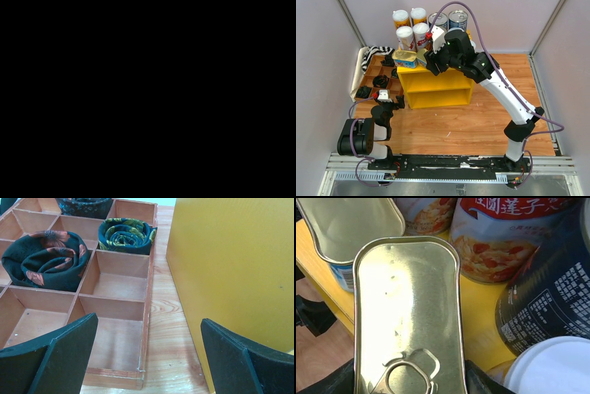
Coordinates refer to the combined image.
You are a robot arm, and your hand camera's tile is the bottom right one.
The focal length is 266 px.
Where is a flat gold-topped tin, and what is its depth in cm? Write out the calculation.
Location: (408, 340)
Edge pixels: (354, 340), (462, 336)
Span in pixels = √((462 - 354)² + (340 - 336)²) = 108 px
True span ≈ 5.0 cm
Distance from the camera = focal length × true span / span in pixels = 266 × 5.0 / 108 = 12.3 cm
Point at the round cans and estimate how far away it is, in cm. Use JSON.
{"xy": [562, 278], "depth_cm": 11.5}
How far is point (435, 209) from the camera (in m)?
0.183
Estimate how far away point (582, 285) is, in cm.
10.6
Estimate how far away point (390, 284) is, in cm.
12.8
